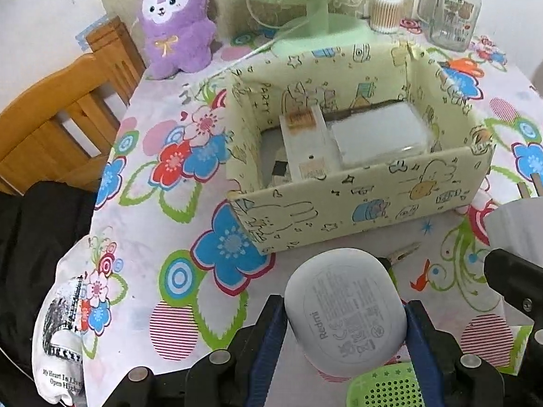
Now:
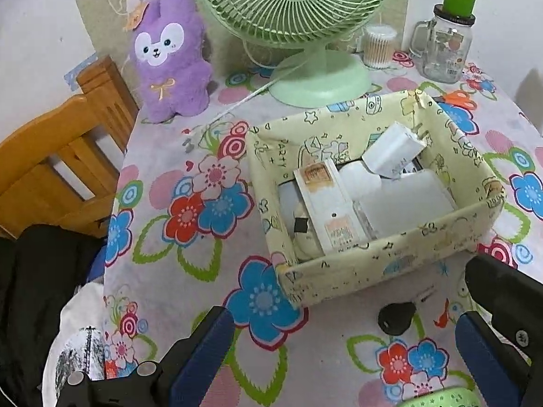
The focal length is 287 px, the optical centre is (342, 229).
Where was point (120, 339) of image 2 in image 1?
[97, 278]
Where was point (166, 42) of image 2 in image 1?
[172, 2]
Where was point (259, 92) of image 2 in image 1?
[261, 50]
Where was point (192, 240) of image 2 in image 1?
[175, 183]
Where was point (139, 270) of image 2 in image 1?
[122, 212]
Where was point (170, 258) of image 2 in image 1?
[152, 200]
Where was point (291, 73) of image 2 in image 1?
[292, 32]
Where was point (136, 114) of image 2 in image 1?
[143, 72]
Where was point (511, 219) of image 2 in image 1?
[509, 186]
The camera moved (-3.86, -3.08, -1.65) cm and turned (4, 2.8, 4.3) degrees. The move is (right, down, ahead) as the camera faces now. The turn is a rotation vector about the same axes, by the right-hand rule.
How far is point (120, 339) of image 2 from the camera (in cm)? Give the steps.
Same point in image 1: (97, 278)
Lens distortion: too large to triangulate
Depth by eye ≈ 23.8 cm
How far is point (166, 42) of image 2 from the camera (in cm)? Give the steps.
Same point in image 1: (172, 2)
Lens distortion: too large to triangulate
Depth by eye ≈ 30.2 cm
